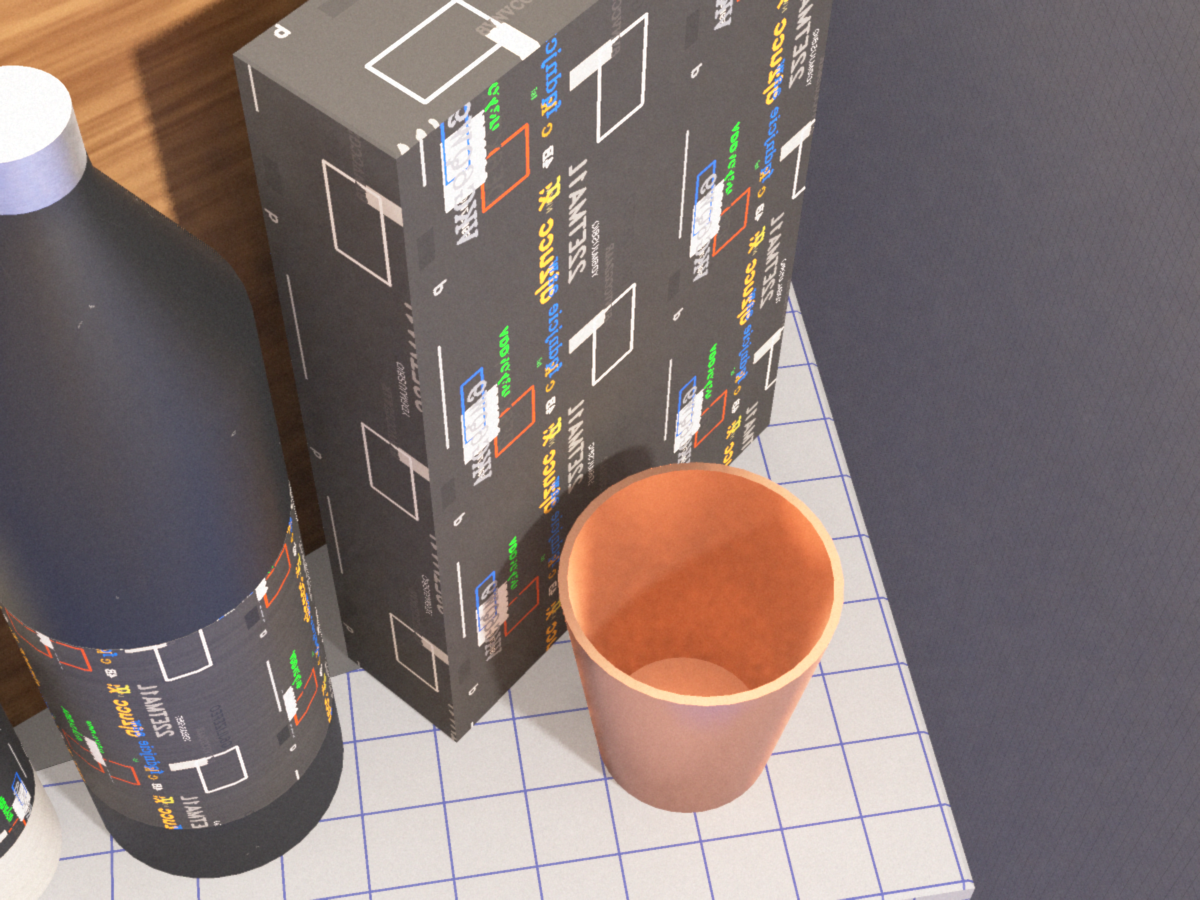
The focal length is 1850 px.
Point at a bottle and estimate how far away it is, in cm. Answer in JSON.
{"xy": [150, 515], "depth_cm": 45.8}
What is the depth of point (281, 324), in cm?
60.1
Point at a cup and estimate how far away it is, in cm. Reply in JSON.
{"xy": [696, 625], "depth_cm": 66.2}
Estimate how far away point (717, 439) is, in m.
0.703
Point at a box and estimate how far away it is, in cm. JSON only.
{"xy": [519, 287], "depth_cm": 50.6}
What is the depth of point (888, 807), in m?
0.647
